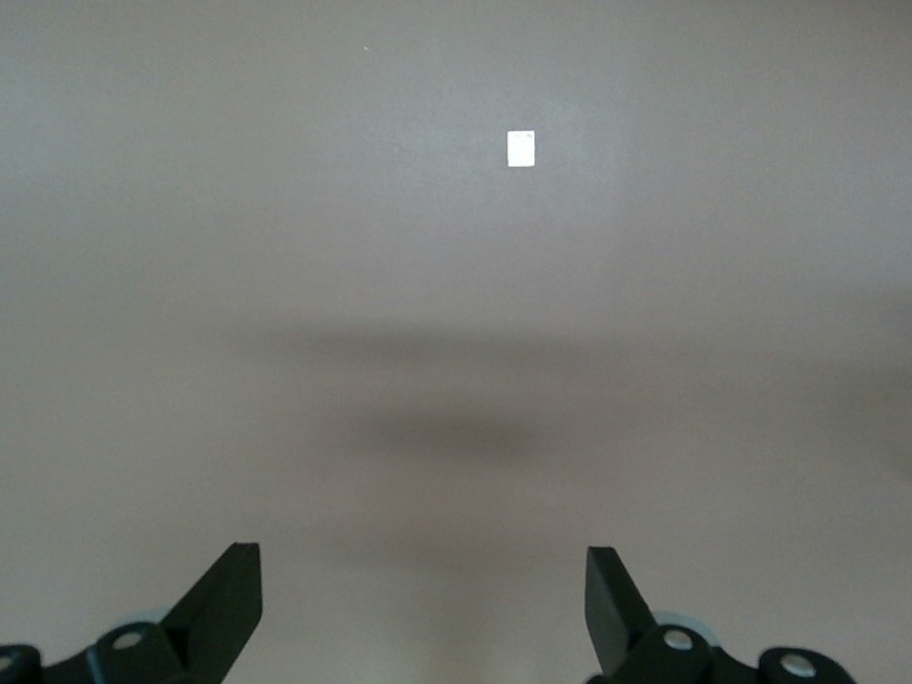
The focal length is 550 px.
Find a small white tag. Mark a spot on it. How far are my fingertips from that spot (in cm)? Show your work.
Where the fingertips would meet: at (425, 557), depth ≈ 16.4 cm
Small white tag: at (520, 148), depth ≈ 50.1 cm
Forward = object depth − fingertip depth = 50.1 − 16.4 = 33.7 cm
Right of the fingertips ≈ 6.5 cm
Down from the fingertips ≈ -24.4 cm
Distance = √(forward² + right² + down²) = √(33.7² + 6.5² + (-24.4)²) = 42.1 cm
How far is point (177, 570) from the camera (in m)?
0.607
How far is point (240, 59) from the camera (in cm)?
49.1
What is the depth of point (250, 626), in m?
0.146
